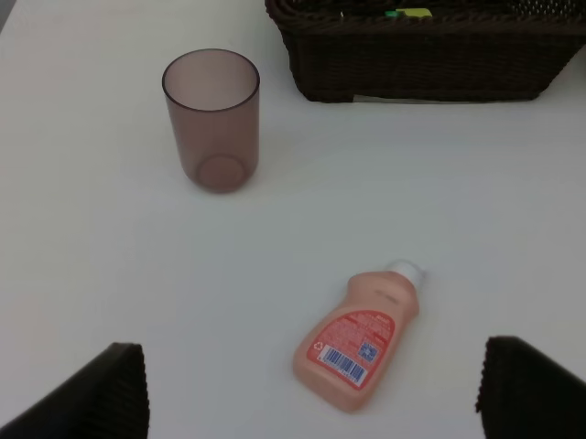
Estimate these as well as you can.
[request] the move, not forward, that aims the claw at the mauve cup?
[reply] 2.7 inches left, 0.2 inches up
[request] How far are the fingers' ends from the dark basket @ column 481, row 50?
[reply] about 16.6 inches
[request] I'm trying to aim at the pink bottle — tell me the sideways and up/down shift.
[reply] 1.0 inches right, 5.6 inches down
